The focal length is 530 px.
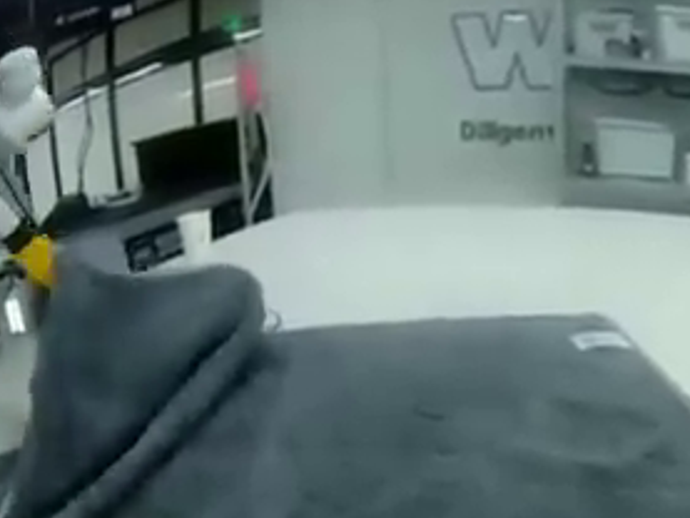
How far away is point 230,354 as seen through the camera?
0.418 meters

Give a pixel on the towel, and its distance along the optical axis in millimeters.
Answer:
(427, 442), 310 millimeters

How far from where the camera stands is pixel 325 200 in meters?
3.077

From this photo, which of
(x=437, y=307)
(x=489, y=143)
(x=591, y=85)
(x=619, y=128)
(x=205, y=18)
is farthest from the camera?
(x=205, y=18)

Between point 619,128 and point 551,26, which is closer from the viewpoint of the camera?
point 619,128

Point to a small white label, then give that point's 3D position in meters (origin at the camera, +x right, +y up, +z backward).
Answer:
(596, 339), at (0.221, -0.067, -0.424)

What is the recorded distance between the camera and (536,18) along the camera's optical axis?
2.527m

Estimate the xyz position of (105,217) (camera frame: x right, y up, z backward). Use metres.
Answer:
(-1.209, 0.259, -2.478)

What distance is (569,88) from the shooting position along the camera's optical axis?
99.59 inches

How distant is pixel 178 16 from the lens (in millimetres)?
3798

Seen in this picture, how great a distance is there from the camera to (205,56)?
12.428 ft

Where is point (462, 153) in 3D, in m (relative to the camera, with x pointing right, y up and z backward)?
(0.623, 0.602, -2.853)

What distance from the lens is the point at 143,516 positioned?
0.873ft

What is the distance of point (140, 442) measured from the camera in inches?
12.82

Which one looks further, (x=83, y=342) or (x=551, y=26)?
(x=551, y=26)

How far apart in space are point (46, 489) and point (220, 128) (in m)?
3.355

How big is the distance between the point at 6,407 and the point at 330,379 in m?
0.375

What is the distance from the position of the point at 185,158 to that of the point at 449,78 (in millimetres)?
1864

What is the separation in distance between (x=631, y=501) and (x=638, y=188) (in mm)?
2253
